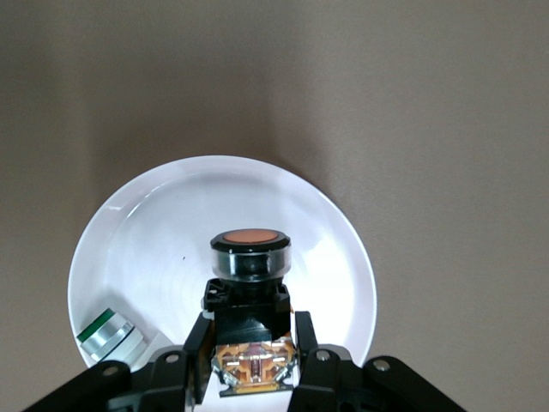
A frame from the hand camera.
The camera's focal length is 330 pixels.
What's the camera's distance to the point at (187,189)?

19.7cm.

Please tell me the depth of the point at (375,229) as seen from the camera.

20.6cm.

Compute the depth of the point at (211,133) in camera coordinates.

19.7cm.

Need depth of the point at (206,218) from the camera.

20.2cm.

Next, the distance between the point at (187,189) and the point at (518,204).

20.2cm.

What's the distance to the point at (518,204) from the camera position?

20.2cm.

